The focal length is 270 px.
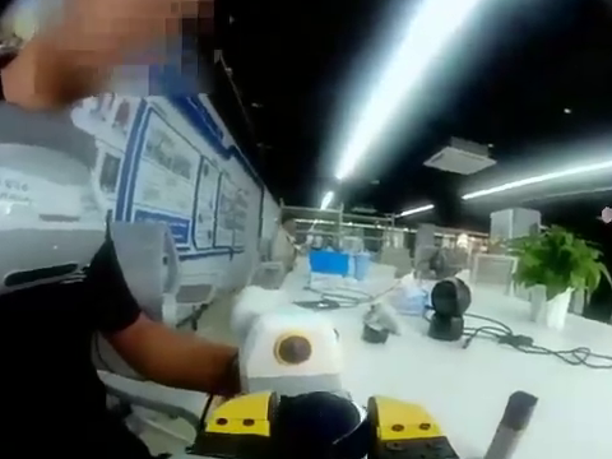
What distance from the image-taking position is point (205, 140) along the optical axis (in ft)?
8.94

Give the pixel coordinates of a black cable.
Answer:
[520, 341]

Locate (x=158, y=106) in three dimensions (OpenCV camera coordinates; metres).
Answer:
(-1.134, -0.970, 1.695)

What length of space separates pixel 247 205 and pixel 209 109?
2211mm

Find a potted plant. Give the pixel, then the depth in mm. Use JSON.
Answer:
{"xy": [557, 265], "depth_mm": 516}

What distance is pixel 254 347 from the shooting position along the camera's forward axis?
0.17 m

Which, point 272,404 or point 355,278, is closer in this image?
point 272,404

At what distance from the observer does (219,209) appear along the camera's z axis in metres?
3.42

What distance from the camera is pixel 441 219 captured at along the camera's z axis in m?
5.01

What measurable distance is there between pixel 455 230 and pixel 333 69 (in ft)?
13.13

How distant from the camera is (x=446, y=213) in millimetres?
4998

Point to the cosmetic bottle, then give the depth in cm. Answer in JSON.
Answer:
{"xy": [321, 444], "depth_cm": 6.8}

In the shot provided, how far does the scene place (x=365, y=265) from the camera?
1.45 meters

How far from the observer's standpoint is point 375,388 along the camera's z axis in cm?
30.9

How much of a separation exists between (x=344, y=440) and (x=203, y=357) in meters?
0.28

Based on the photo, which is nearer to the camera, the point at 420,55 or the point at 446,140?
the point at 420,55

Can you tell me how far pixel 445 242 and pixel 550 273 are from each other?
15.821 ft

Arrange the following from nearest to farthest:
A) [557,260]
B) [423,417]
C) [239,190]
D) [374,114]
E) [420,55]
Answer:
[423,417], [557,260], [420,55], [374,114], [239,190]

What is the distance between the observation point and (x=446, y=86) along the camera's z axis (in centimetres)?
222.9

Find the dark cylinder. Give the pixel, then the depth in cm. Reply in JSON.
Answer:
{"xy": [509, 427], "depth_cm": 12.3}

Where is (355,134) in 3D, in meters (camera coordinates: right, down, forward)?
(0.671, -1.381, 3.682)
